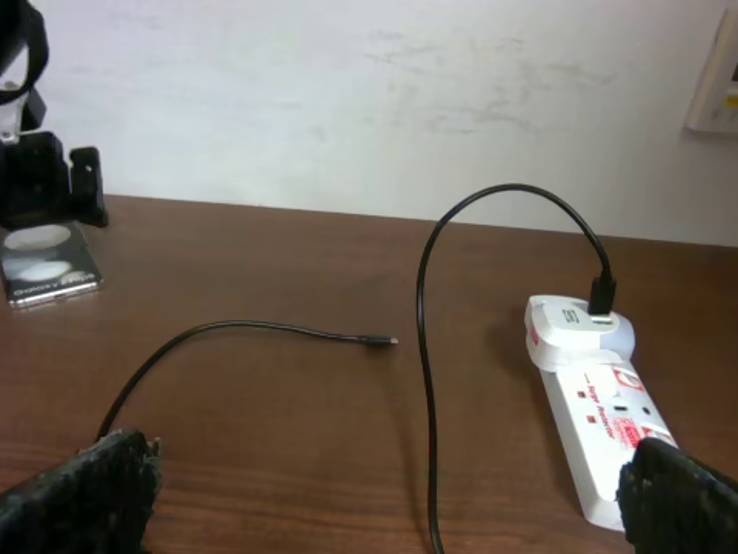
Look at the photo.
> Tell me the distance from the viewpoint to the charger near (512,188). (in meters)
around 0.37m
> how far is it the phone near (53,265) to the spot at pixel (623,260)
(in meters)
around 0.59m
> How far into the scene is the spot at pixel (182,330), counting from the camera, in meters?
around 0.41m
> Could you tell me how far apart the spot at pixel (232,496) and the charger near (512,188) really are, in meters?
around 0.27m
